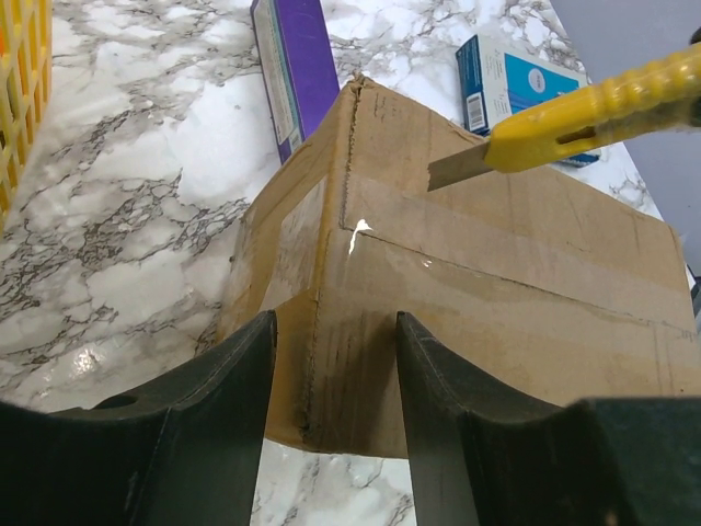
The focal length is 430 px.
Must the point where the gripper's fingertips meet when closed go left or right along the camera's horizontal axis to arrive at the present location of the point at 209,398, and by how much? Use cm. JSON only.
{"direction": "left", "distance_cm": 2.1}

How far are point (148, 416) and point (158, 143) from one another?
290 millimetres

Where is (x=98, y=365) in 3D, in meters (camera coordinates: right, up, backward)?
(-0.156, -0.059, -0.260)

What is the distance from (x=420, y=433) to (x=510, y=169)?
2.73 inches

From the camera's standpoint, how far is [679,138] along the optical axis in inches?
23.91

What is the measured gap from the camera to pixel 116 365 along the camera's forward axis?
0.265 m

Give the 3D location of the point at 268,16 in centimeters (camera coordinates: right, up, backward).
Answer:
(-6.6, 19.7, -33.3)

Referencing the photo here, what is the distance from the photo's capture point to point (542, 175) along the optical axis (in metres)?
0.222

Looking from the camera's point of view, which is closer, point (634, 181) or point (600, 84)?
point (600, 84)

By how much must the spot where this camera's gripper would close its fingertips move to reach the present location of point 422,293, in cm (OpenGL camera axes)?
(3.2, 0.9, -1.2)

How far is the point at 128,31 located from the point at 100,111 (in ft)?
0.230

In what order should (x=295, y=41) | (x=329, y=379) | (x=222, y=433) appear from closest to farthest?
1. (x=222, y=433)
2. (x=329, y=379)
3. (x=295, y=41)

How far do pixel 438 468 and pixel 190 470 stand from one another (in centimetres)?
4.3

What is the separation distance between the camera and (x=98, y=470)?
5.2 cm

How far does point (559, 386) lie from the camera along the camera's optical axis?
0.188 m

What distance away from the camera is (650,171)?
644 mm

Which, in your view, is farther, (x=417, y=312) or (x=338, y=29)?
(x=338, y=29)

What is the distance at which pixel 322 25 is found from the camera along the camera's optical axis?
336 millimetres

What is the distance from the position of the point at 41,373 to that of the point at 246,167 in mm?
192

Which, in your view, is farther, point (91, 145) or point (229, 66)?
point (229, 66)

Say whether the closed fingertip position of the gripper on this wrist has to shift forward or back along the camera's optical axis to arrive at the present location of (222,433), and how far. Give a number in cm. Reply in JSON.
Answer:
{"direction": "back", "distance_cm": 6.0}

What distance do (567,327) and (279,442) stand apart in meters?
0.140

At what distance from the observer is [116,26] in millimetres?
308

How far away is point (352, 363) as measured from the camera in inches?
5.54

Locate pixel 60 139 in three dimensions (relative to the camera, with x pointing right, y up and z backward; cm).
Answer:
(-19.0, 8.4, -27.6)

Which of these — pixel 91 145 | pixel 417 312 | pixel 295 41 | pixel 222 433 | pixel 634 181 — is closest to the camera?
pixel 222 433

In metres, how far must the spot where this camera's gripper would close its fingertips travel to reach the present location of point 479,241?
0.076
